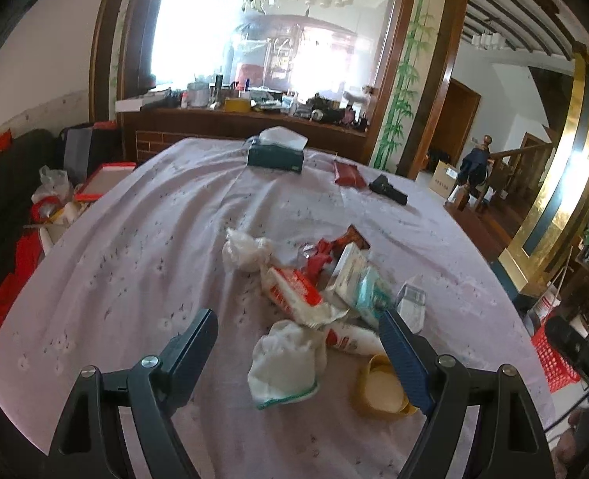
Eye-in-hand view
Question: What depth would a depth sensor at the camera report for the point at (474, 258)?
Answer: 45.5 cm

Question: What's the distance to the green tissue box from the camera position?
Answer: 59.2 cm

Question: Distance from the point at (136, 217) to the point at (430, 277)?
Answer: 52.5 cm

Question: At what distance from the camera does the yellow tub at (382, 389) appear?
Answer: 20.4 cm

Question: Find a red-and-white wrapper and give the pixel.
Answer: (293, 292)

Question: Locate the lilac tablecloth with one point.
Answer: (145, 261)

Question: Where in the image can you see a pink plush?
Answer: This image doesn't seem to have a pink plush in it.

